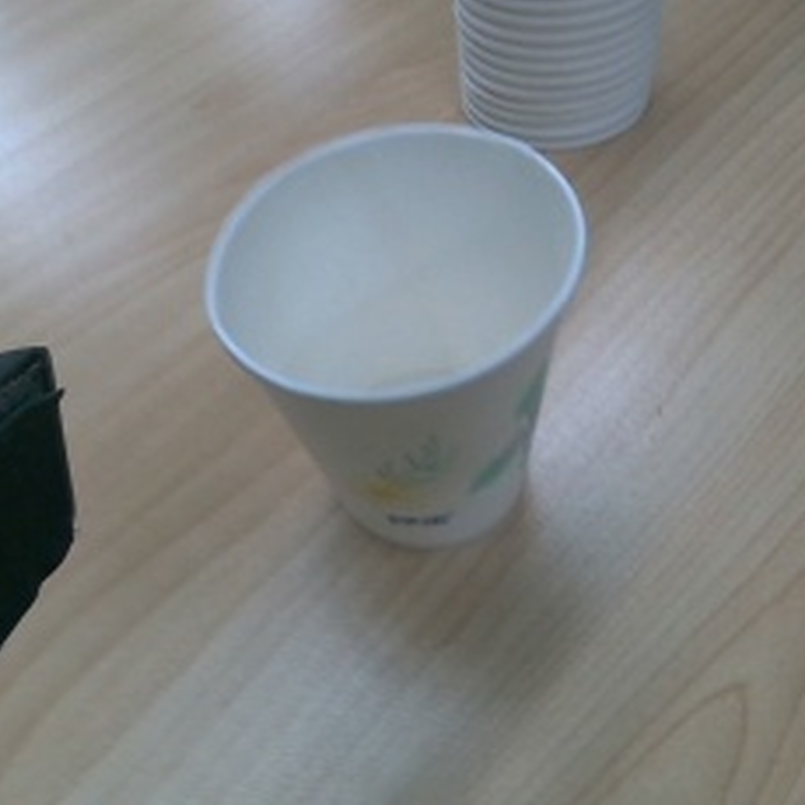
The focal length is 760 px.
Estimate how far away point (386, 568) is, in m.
0.190
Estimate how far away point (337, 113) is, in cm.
30.8
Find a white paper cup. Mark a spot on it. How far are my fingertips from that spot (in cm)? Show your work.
Where the fingertips would meet: at (463, 398), depth ~ 11.2 cm
White paper cup: at (397, 260), depth ~ 18.4 cm
Ahead = object depth - fingertip depth = 18.4 - 11.2 = 7.2 cm
Right of the fingertips ~ -1.0 cm
Down from the fingertips ~ -3.2 cm
Total distance = sqrt(ahead**2 + right**2 + down**2) = sqrt(7.2**2 + (-1.0)**2 + (-3.2)**2) = 7.9 cm
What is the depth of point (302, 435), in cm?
15.0
